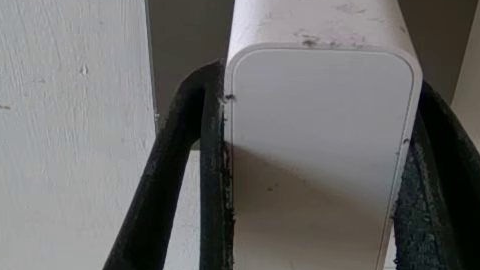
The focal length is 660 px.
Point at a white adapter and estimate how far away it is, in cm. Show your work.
Position in the image: (322, 82)
Edges: (225, 114), (414, 118)
Size in the image = sqrt((414 - 225)^2 + (118 - 114)^2) = 189 px
True size: about 2.7 cm
Depth = focal length * true size / size in the image = 660 * 2.7 / 189 = 9.4 cm
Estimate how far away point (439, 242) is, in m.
0.083
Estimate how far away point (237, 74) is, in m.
0.090
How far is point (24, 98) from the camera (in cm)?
19.3
